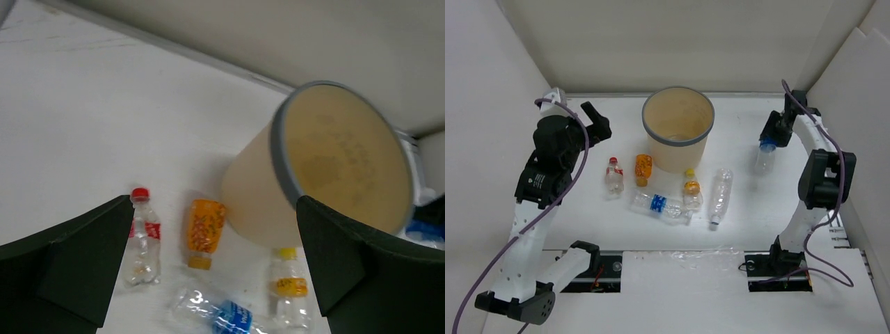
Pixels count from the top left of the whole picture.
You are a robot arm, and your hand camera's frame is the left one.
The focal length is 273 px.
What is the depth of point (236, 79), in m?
0.68
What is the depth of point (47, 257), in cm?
7.9
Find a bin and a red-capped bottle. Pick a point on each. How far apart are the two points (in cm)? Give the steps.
Bin: at (253, 202), depth ~ 43.1 cm
Red-capped bottle: at (142, 240), depth ~ 41.4 cm
Difference across the image ~ 17.9 cm
Depth difference = 43.1 - 41.4 = 1.7 cm
Total distance = sqrt(difference across the image**2 + depth difference**2) = sqrt(17.9**2 + 1.7**2) = 18.0 cm
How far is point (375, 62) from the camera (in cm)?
67.2
